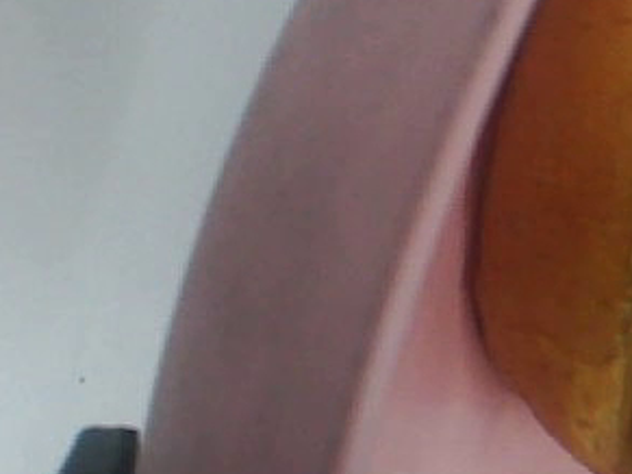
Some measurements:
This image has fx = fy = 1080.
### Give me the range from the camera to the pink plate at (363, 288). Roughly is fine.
Roughly 3 inches from the viewpoint.

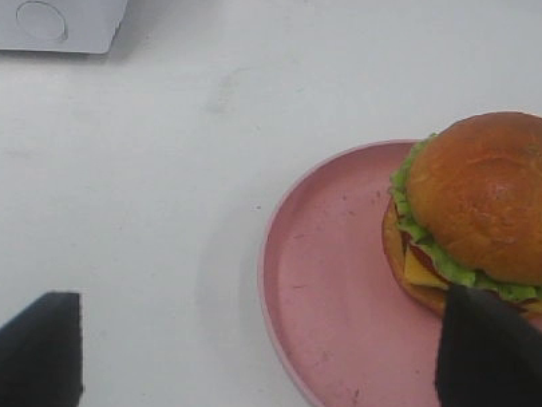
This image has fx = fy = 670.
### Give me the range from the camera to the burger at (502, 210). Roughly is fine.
Roughly 13 inches from the viewpoint.

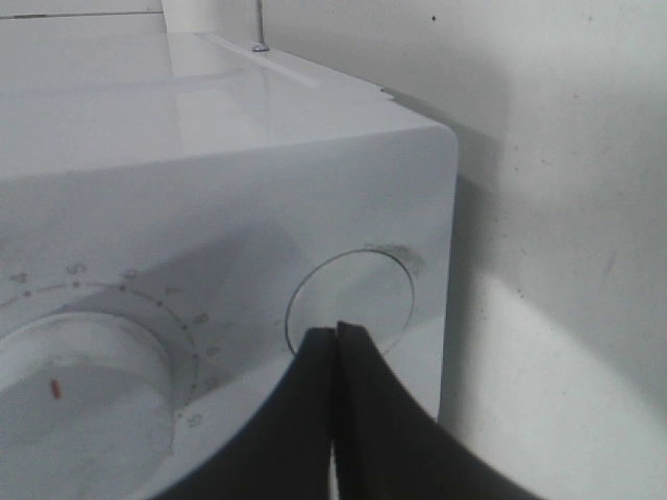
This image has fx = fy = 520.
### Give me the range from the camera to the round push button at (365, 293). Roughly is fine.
Roughly 5 inches from the viewpoint.

